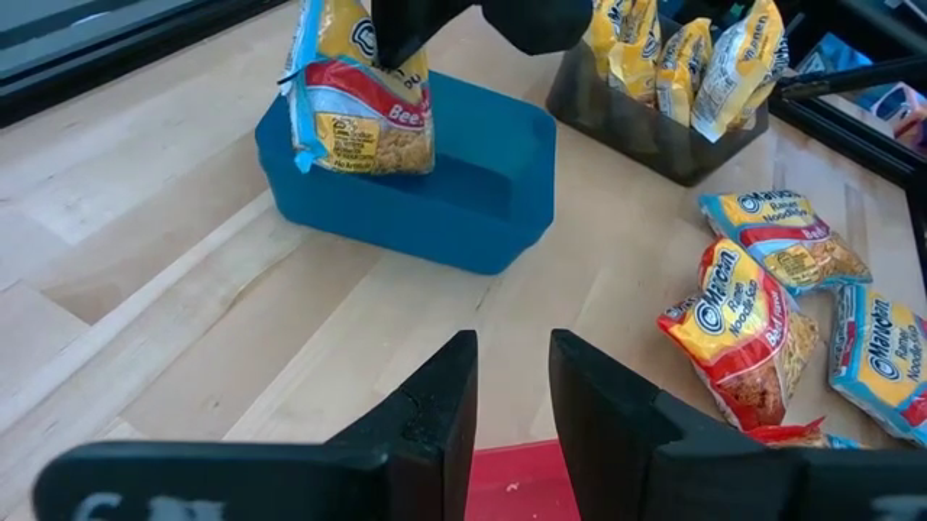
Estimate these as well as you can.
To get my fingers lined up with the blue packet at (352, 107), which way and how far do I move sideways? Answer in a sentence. Compared with the fingertips, the blue packet at (352, 107) sits off to the side by 8 cm left.
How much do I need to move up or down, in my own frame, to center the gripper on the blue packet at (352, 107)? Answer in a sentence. Viewed through the wrist-mounted camera, the blue packet at (352, 107) is displaced vertically from the gripper's boresight by 5 cm up.
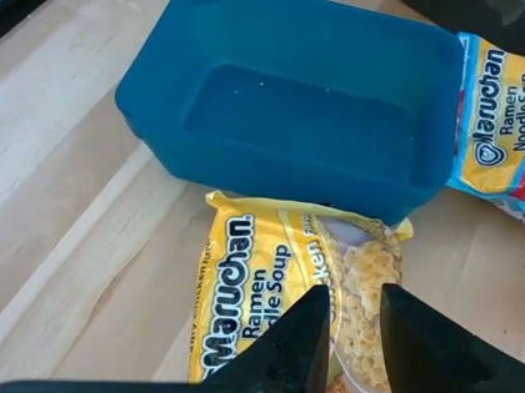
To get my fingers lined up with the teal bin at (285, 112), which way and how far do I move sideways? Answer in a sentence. Compared with the fingertips, the teal bin at (285, 112) sits off to the side by 3 cm left.
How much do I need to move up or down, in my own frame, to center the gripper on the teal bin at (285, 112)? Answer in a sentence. Viewed through the wrist-mounted camera, the teal bin at (285, 112) is displaced vertically from the gripper's boresight by 3 cm up.
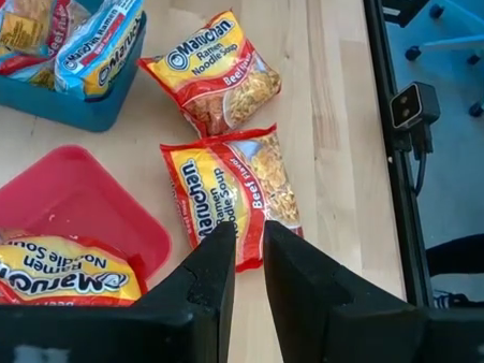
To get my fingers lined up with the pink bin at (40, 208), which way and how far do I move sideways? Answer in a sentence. Compared with the fingertips, the pink bin at (40, 208) sits off to the side by 17 cm left.
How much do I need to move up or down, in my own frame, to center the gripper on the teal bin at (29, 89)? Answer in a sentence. Viewed through the wrist-mounted camera, the teal bin at (29, 89) is displaced vertically from the gripper's boresight by 2 cm up.
